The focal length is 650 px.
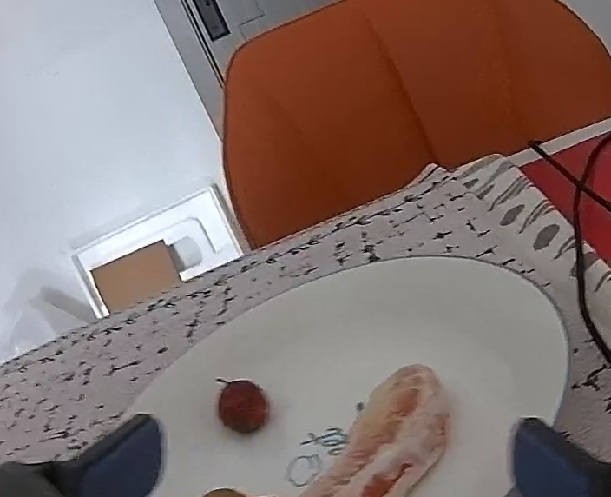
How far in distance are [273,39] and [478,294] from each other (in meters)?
0.563

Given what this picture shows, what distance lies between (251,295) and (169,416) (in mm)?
154

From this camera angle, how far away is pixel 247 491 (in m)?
0.263

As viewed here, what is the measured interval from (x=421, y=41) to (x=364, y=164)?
0.172 meters

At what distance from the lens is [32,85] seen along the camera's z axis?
1.628m

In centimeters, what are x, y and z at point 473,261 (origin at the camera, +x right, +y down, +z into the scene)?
(7.5, 0.6, 28.4)

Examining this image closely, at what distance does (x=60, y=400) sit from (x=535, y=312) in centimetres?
33.7

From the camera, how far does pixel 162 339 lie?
442 mm

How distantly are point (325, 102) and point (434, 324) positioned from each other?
1.607ft

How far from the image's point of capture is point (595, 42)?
67.5cm

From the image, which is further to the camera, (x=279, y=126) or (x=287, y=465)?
(x=279, y=126)

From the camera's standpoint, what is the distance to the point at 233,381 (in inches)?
12.53

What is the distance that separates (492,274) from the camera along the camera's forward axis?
0.893ft

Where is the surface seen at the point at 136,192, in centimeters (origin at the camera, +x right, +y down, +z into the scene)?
(-46.6, -15.6, 174.6)

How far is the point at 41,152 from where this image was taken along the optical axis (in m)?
1.695

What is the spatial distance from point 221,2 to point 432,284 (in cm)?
145.5

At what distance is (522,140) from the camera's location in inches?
28.91

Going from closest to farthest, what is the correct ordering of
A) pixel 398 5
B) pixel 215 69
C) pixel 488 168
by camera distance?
pixel 488 168 < pixel 398 5 < pixel 215 69

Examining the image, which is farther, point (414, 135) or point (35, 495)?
point (414, 135)

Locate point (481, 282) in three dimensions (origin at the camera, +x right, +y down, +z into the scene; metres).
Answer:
(0.076, 0.015, 0.276)

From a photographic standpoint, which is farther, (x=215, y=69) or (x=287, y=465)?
(x=215, y=69)

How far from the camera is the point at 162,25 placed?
1592mm

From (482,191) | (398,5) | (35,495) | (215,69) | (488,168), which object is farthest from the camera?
(215,69)
